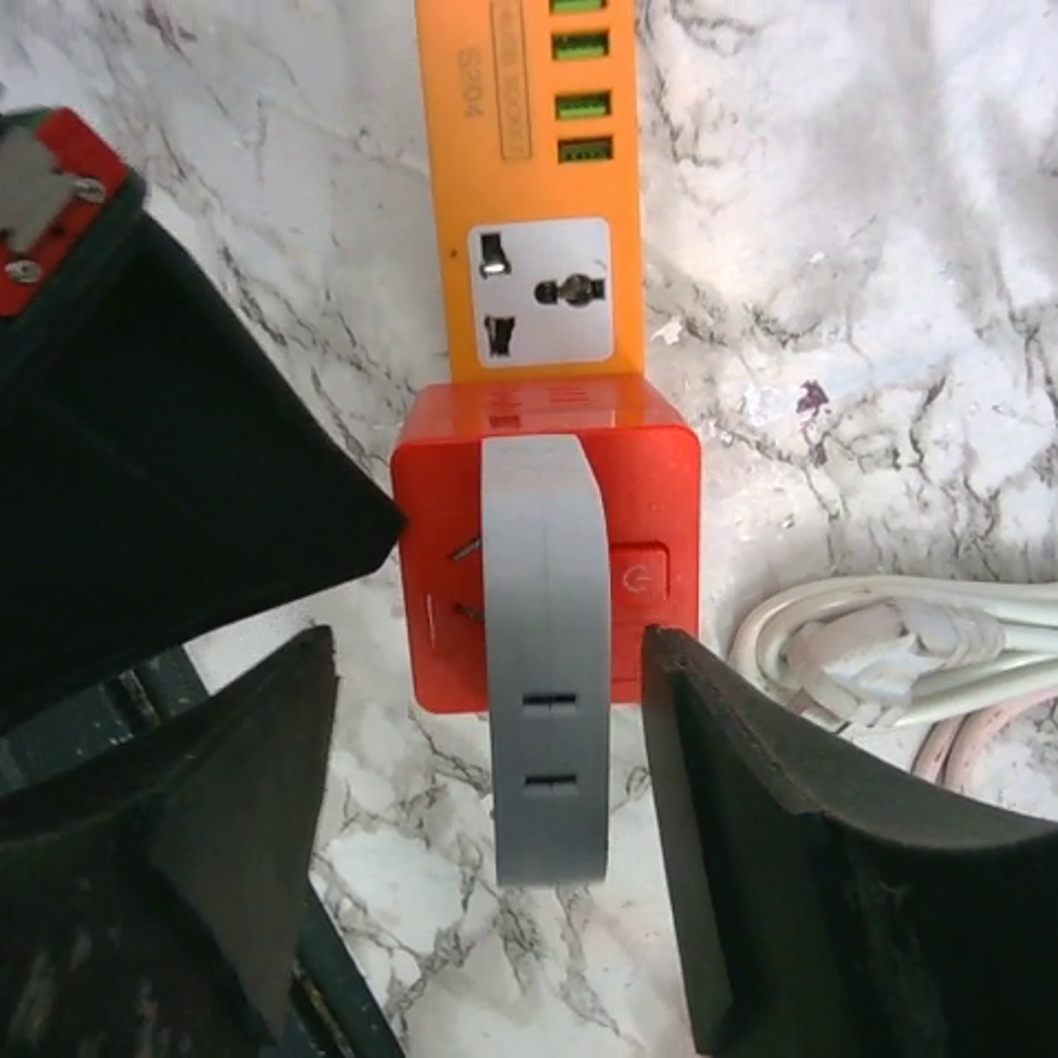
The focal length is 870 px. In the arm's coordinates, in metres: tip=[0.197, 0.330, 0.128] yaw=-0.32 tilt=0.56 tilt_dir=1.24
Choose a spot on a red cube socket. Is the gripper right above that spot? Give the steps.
Red cube socket: pixel (455, 580)
Where the gripper would land: (495, 648)
Offset right in the picture ≈ -0.009 m
Offset up in the picture ≈ 0.004 m
Picture right, in the arm's axes = (cos(yaw), sin(yaw)) = (cos(-0.32), sin(-0.32)) = (0.949, -0.315)
Picture up, in the arm's axes = (-sin(yaw), cos(yaw)) = (0.315, 0.949)
Move = offset right × picture right + offset up × picture up = -0.009 × (0.949, -0.315) + 0.004 × (0.315, 0.949) = (-0.007, 0.007) m
Goal = tip + move = (0.197, 0.330) + (-0.007, 0.007) = (0.190, 0.337) m
Distance to move = √((-0.007)² + 0.007²) = 0.010 m
Lined up (within 0.02 m)? 0.010 < 0.02, so yes
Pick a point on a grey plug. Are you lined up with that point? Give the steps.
Grey plug: pixel (547, 660)
Where the gripper would land: (495, 648)
Offset right in the picture ≈ 0.008 m
Offset up in the picture ≈ 0.013 m
Picture right, in the arm's axes = (cos(yaw), sin(yaw)) = (cos(-0.32), sin(-0.32)) = (0.949, -0.315)
Picture up, in the arm's axes = (-sin(yaw), cos(yaw)) = (0.315, 0.949)
Move = offset right × picture right + offset up × picture up = 0.008 × (0.949, -0.315) + 0.013 × (0.315, 0.949) = (0.012, 0.010) m
Goal = tip + move = (0.197, 0.330) + (0.012, 0.010) = (0.209, 0.340) m
Distance to move = √(0.012² + 0.010²) = 0.016 m
Lined up (within 0.02 m)? 0.016 < 0.02, so yes
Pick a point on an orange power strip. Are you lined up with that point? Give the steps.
Orange power strip: pixel (527, 201)
Where the gripper would land: (495, 648)
Offset right in the picture ≈ 0.006 m
Offset up in the picture ≈ 0.077 m
Picture right, in the arm's axes = (cos(yaw), sin(yaw)) = (cos(-0.32), sin(-0.32)) = (0.949, -0.315)
Picture up, in the arm's axes = (-sin(yaw), cos(yaw)) = (0.315, 0.949)
Move = offset right × picture right + offset up × picture up = 0.006 × (0.949, -0.315) + 0.077 × (0.315, 0.949) = (0.030, 0.071) m
Goal = tip + move = (0.197, 0.330) + (0.030, 0.071) = (0.227, 0.401) m
Distance to move = √(0.030² + 0.071²) = 0.077 m
Lined up (within 0.02 m)? 0.077 ≥ 0.02, so no
